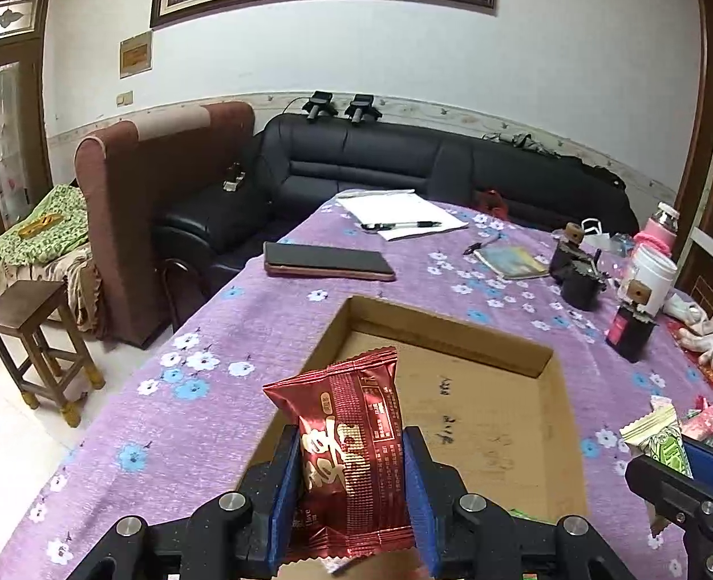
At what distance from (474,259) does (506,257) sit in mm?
62

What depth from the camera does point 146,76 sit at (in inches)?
64.41

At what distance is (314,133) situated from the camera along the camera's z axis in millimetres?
1462

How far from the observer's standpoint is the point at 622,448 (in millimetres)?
232

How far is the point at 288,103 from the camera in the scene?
1633mm

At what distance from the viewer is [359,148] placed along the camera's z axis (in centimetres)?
143.1

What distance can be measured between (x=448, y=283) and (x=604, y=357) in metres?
0.224

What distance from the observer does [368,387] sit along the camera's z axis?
0.394 feet

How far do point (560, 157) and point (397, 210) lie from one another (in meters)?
1.281

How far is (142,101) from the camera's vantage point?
1.730 m

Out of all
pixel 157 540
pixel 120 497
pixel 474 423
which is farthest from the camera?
pixel 474 423

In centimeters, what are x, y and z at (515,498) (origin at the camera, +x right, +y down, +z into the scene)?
(11.3, 13.9, 19.3)

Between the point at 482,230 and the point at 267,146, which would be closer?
the point at 482,230

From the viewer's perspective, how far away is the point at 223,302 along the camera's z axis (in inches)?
13.59

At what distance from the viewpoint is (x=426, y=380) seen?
28.7cm

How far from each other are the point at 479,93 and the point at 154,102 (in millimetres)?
1871

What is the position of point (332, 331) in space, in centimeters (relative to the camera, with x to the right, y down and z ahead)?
(-2.0, 3.5, 28.9)

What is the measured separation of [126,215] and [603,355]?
1.347m

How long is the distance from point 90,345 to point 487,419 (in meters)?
1.671

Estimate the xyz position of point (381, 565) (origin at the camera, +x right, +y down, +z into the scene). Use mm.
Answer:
(15, 153, 152)

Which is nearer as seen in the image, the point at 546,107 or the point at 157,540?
the point at 157,540

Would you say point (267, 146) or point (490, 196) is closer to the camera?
point (490, 196)

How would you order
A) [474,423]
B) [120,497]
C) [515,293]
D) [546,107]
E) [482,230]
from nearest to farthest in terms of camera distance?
[120,497], [474,423], [515,293], [482,230], [546,107]
